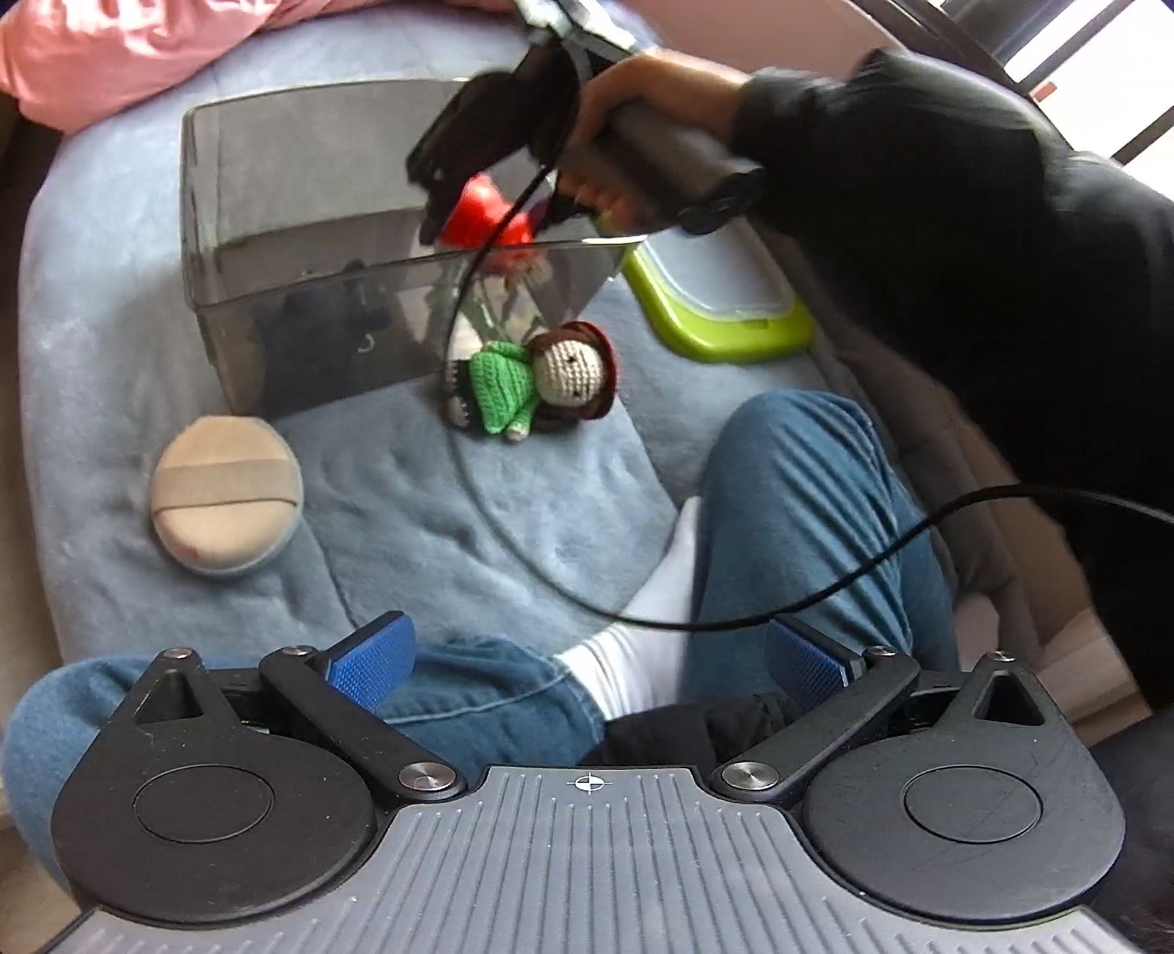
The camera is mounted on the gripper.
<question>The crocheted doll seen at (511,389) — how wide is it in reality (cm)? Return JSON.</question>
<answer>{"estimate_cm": 6.9}</answer>
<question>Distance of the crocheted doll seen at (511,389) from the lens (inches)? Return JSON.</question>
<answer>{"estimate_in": 15.6}</answer>
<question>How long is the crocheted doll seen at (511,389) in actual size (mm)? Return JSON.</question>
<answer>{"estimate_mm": 133}</answer>
